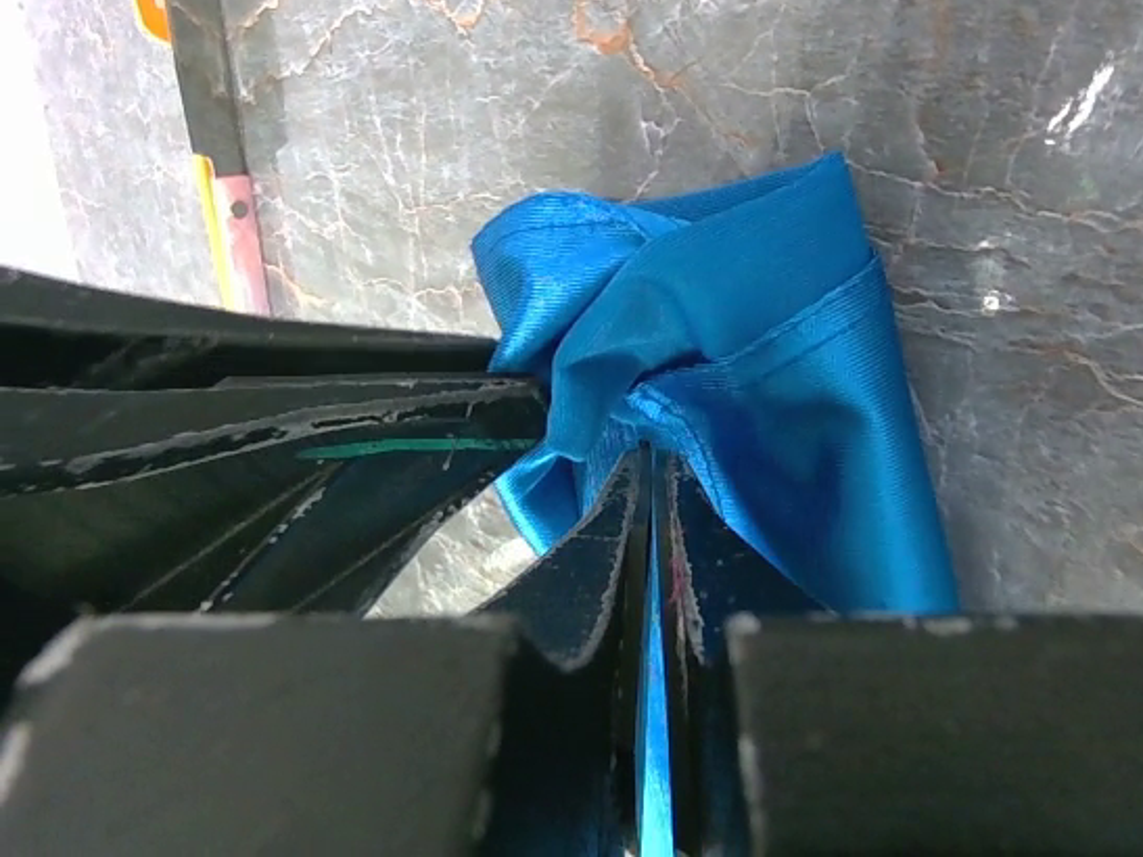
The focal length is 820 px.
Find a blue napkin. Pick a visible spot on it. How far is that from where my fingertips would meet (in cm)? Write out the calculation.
Where the fingertips would meet: pixel (654, 472), depth ≈ 14.9 cm
Blue napkin: pixel (713, 325), depth ≈ 13.2 cm
Forward = object depth − fingertip depth = 13.2 − 14.9 = -1.7 cm
Right of the fingertips ≈ 1.0 cm
Down from the fingertips ≈ -2.6 cm
Total distance = √(forward² + right² + down²) = √((-1.7)² + 1.0² + (-2.6)²) = 3.3 cm
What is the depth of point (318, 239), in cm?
27.0
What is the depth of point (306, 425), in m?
0.113
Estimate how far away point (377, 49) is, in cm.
21.7
